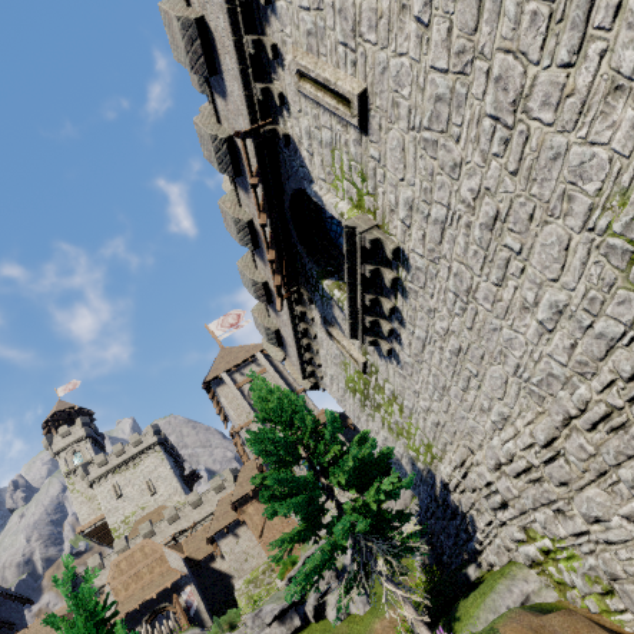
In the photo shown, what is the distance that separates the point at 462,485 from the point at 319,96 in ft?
33.5

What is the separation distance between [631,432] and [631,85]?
15.3ft

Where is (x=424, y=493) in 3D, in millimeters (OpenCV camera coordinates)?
(4024, 6636, 16434)

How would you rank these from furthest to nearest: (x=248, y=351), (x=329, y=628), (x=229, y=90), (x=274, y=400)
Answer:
(x=248, y=351), (x=329, y=628), (x=274, y=400), (x=229, y=90)

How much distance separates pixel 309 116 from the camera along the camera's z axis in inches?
430

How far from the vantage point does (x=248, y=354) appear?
39.8m

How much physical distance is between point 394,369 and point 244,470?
27.3 m

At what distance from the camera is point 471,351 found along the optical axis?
9.70 metres

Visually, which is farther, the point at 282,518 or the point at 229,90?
the point at 282,518

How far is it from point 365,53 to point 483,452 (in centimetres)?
887

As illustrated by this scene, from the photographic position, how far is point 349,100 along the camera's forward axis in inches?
362

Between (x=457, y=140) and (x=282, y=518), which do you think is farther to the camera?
(x=282, y=518)

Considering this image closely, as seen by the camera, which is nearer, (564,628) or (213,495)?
(564,628)

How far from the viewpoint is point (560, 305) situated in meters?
7.10

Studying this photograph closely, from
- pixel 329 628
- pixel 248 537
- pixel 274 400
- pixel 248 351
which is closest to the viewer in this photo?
pixel 274 400

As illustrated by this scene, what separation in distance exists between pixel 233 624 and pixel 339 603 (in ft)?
39.7

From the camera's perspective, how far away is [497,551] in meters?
11.4

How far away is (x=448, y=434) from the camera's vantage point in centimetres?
1246

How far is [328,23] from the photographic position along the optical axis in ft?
29.1

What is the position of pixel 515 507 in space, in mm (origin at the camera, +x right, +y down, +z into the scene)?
(4464, 4295, 9768)

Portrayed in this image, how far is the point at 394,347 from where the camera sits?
12.8 metres

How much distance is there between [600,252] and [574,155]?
1.31 m

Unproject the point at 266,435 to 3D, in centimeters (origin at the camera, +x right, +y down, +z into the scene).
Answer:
(-146, 353, 1315)
